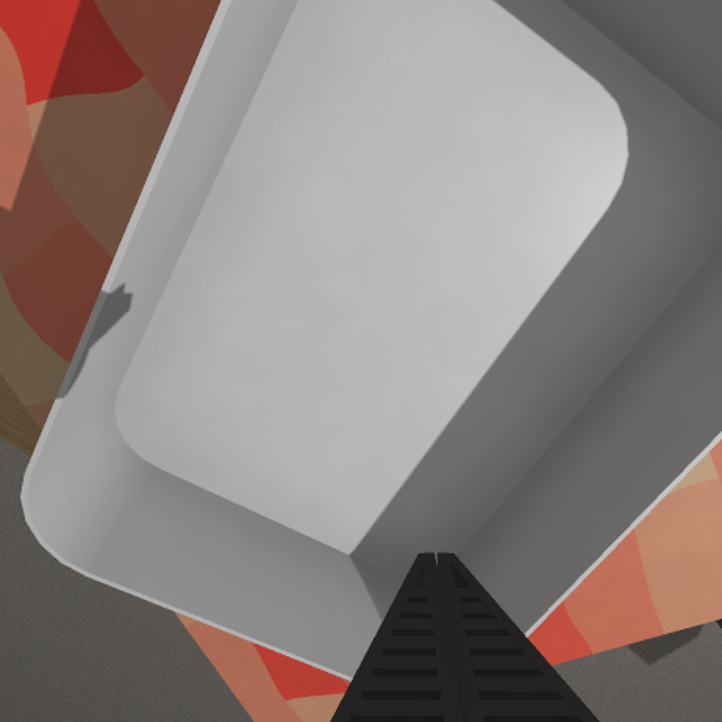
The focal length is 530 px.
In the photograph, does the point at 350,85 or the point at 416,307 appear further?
the point at 416,307

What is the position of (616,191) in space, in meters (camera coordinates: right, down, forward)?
(0.111, -0.073, 0.230)

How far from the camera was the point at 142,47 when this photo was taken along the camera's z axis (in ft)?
0.705

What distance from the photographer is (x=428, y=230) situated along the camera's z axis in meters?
0.237

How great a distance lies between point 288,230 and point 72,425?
120 millimetres

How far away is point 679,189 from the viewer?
0.754ft

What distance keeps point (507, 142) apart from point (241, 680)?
356mm

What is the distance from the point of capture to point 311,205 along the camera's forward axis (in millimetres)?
233

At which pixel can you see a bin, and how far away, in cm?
(435, 280), 24.5 cm

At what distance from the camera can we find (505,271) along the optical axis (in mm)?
243

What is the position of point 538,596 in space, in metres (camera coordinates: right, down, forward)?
(0.078, 0.104, 0.229)

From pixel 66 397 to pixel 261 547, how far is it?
13.1 cm

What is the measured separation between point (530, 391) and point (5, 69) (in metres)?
0.266

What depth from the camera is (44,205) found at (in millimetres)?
237

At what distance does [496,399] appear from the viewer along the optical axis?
26.8cm

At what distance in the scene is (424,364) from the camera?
26.1 centimetres
